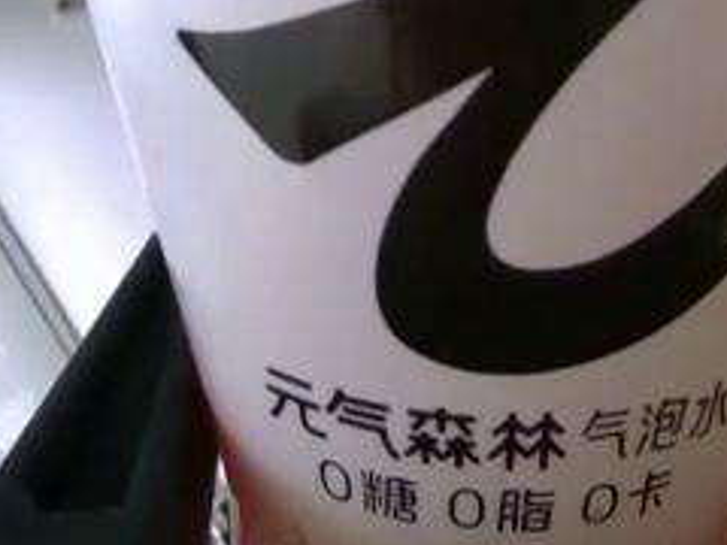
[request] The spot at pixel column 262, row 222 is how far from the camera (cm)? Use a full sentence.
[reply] The camera sees the spot at pixel column 262, row 222 at a depth of 7.1 cm.
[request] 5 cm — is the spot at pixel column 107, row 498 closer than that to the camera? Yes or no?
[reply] no
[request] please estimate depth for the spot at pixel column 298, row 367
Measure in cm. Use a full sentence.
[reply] The distance between the lens and the spot at pixel column 298, row 367 is 7.8 cm.
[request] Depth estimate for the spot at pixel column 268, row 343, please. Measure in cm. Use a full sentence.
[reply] The spot at pixel column 268, row 343 lies at roughly 7.8 cm from the camera.
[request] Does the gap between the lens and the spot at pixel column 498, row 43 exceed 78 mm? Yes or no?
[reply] no
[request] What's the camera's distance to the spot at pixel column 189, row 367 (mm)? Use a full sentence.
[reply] The z-distance from the camera to the spot at pixel column 189, row 367 is 92 mm.
